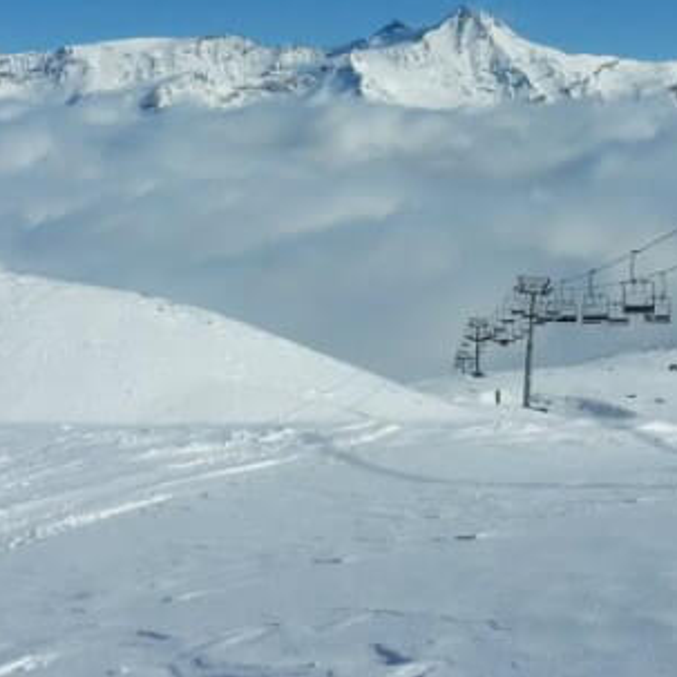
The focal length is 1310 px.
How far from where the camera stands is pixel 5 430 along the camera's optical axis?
2523cm

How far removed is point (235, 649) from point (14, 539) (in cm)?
610

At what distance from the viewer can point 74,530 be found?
47.7ft

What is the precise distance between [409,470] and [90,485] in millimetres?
4617

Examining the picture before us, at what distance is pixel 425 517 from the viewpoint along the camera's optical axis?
14.0 meters

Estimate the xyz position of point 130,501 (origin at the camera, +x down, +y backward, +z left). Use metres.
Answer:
(1.98, -16.42, 2.54)

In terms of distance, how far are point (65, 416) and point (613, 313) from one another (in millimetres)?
23306

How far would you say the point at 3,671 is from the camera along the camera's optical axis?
8.75 metres

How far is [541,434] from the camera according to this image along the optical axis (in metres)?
24.7

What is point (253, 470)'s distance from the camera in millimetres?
19447

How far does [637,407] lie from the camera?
2151 inches

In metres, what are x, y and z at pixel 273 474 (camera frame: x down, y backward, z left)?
(1.92, -18.99, 0.91)

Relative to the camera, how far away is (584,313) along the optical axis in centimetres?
4455

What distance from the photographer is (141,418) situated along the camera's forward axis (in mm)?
28597

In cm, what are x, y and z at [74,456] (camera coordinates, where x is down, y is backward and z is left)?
(181, -2075, 408)
